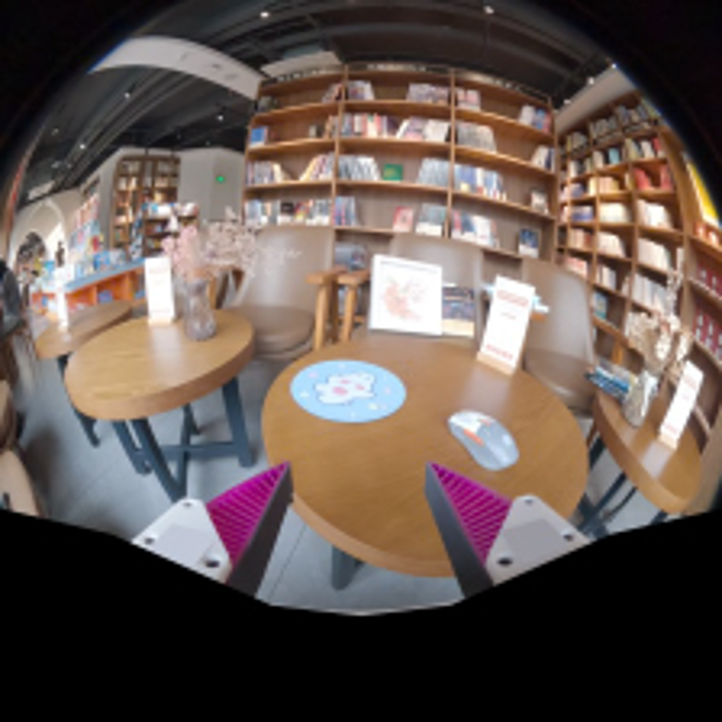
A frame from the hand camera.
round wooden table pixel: x=340, y=485
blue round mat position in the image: x=349, y=391
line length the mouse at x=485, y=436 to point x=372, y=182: 1990 mm
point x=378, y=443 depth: 383 mm
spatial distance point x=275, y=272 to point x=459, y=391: 1107 mm
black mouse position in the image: not in the image
